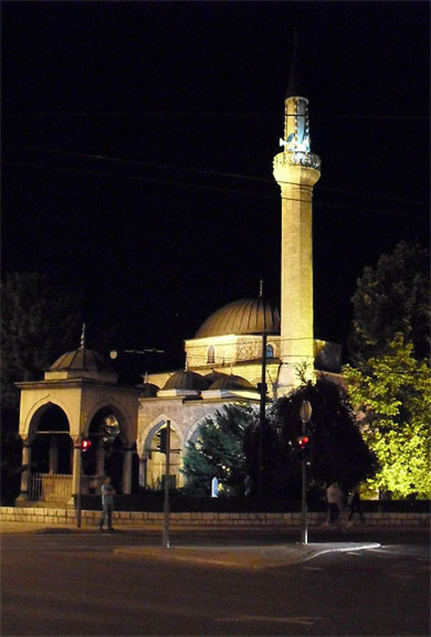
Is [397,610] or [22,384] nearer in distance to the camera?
[397,610]

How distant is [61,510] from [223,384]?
42.3 feet

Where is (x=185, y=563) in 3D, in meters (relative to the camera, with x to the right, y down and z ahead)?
(-0.43, 3.53, 14.26)

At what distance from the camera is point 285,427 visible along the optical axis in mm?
30156

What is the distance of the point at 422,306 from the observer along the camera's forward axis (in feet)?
121

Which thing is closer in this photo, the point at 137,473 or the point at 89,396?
the point at 89,396

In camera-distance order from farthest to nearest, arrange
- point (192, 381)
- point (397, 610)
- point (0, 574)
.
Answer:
1. point (192, 381)
2. point (0, 574)
3. point (397, 610)

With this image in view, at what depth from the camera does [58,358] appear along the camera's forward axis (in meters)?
41.3

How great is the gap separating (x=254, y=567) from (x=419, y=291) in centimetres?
2499

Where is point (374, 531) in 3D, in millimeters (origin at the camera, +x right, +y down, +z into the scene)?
(4183, 5604, 26094)

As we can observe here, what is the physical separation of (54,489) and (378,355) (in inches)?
506

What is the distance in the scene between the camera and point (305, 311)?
123 feet

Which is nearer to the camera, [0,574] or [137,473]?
[0,574]

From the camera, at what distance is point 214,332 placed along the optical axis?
47.4 metres

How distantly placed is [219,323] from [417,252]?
12.5 m

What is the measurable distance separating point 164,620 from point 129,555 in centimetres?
716

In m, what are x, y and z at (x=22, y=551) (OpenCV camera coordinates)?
(-3.16, 3.82, 16.27)

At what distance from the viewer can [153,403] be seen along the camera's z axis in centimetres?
4131

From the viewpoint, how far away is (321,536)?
75.6 feet

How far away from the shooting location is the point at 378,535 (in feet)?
79.3

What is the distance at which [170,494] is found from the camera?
30.0 m

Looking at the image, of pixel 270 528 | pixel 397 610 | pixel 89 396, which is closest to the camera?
pixel 397 610

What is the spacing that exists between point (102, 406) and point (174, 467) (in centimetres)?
633
